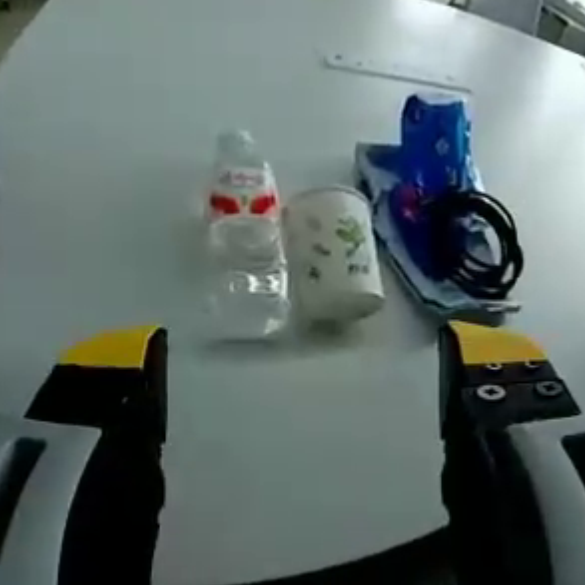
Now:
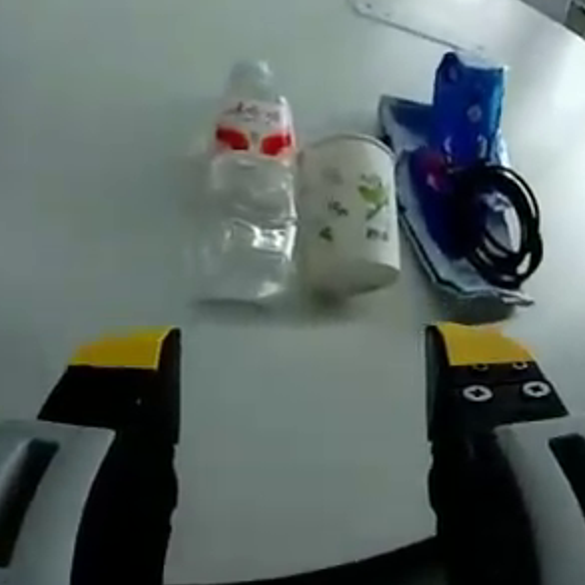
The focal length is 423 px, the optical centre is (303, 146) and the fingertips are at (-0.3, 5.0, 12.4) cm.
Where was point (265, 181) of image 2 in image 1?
[257, 236]
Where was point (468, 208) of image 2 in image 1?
[447, 232]
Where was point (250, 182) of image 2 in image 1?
[244, 238]
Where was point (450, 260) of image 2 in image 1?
[433, 281]
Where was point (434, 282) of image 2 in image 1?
[419, 302]
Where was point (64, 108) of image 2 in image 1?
[76, 191]
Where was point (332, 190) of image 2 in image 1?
[314, 236]
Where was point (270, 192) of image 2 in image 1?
[262, 244]
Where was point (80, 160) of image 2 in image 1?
[96, 234]
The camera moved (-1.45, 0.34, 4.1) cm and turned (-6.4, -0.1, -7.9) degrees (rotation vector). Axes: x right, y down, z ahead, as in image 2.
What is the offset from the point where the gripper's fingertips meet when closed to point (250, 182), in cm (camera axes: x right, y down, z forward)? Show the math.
In image 1: (244, 238)
Lens distortion: too large to triangulate
Depth ≈ 23.3 cm
Right of the camera = (x - centre x) * depth / focal length = (250 - 303) * 23.3 / 423 = -2.9 cm
Down from the camera = (y - centre y) * depth / focal length = (182 - 146) * 23.3 / 423 = 2.0 cm
Offset = (right, down, depth) - fingertips = (-2.9, 2.0, 23.3) - (-0.3, 5.0, 12.4) = (-2.6, -3.0, 10.9) cm
Would closing now pinch that exact spot? no
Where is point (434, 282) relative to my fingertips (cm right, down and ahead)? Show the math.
In image 1: (419, 302)
Lens distortion: significant, but it mostly cancels in the depth
With the camera's turn undone = (419, 302) rotated by (6.4, 0.1, 7.9) degrees = (397, 264)
Disparity in x = 397 - 434 = -37 px
Pixels from centre = 397 - 303 = 94 px
Depth = (focal length * move right - pixels from centre * move ahead) / disparity = (423 * (-1.45) - 94 * 4.1) / (-37) = (-613.35 - 385.4) / (-37) = -998.75 / (-37) = 27.0 cm
Right of the camera ≈ 9.0 cm
Down from the camera ≈ 9.3 cm
Offset = (right, down, depth) - fingertips = (9.0, 9.3, 27.0) - (-0.3, 5.0, 12.4) = (9.3, 4.3, 14.6) cm
Would closing now pinch that exact spot? no
